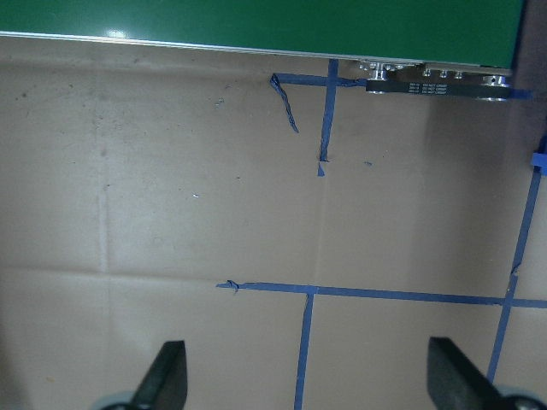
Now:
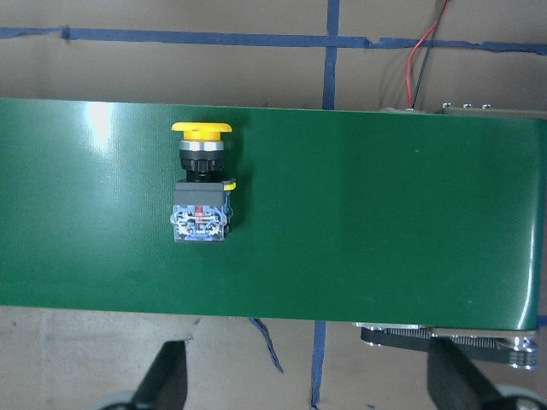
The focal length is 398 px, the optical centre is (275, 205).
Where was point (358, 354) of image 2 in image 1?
[362, 117]
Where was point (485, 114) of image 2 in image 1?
out of view
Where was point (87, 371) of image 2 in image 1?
[135, 129]
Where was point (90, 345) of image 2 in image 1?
[136, 106]
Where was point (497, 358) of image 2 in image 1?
[476, 91]
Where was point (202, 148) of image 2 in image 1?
out of view
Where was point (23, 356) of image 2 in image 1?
[80, 116]
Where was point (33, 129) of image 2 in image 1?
out of view
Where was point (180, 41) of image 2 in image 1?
out of view
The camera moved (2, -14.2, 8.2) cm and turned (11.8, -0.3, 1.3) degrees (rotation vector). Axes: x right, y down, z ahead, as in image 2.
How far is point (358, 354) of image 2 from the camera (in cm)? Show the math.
Match in image 1: (362, 117)
Lens distortion: small
Without the rotation = (362, 117) rotated by (-11.8, 0.3, -1.3) degrees = (361, 198)
Parallax in y = 198 − 354 = -156 px
Pixels from centre = 198 − 205 = -7 px
Depth = (focal length × move down − pixels from centre × move ahead) / parallax = (398 × (-14.2) − (-7) × 8.2) / (-156) = (-5651.6 − (-57.4)) / (-156) = -5594.2 / (-156) = 35.9 cm
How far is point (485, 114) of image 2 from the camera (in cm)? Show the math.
Match in image 1: out of view, so can't triangulate
Depth ≈ 27.8 cm
